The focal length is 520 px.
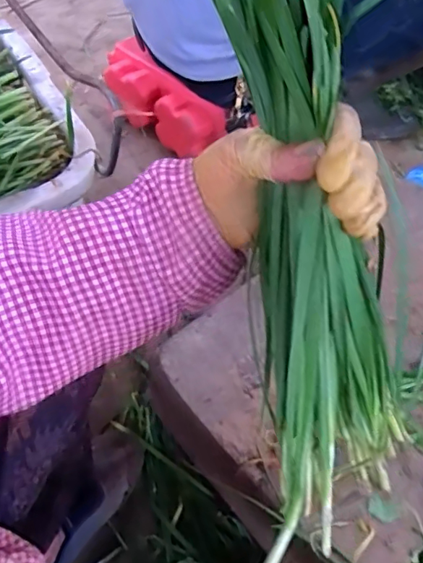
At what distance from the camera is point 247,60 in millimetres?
276

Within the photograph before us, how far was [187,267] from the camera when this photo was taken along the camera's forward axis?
333mm

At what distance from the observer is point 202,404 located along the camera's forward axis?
0.55m

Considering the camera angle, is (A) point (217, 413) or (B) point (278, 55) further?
(A) point (217, 413)

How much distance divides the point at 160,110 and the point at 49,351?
2.244 ft

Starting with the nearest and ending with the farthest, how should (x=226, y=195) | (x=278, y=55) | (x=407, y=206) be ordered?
(x=278, y=55)
(x=226, y=195)
(x=407, y=206)

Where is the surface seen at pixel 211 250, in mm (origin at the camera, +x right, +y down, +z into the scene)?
(-1, -21, 340)

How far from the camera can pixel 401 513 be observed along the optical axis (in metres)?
0.51

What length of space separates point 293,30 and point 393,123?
0.89 meters

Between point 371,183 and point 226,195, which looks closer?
point 371,183

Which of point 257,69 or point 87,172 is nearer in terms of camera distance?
point 257,69

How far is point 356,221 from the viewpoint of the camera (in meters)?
0.28

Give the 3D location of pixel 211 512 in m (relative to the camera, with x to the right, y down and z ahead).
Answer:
(-0.004, 0.289, 0.686)

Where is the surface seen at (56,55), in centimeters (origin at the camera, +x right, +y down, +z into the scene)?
(-14.8, -21.7, 46.7)

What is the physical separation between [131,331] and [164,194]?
103 mm

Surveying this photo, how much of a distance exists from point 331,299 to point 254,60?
14.2cm

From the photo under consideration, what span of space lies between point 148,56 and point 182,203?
0.74m

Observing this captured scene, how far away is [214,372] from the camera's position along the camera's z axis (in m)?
0.56

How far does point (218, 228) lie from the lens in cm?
34.0

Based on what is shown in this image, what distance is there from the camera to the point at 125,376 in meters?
0.77

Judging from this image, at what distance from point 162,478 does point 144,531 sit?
65 millimetres

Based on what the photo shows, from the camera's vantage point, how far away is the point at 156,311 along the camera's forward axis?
359 millimetres

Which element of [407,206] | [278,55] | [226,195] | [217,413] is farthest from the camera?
[407,206]
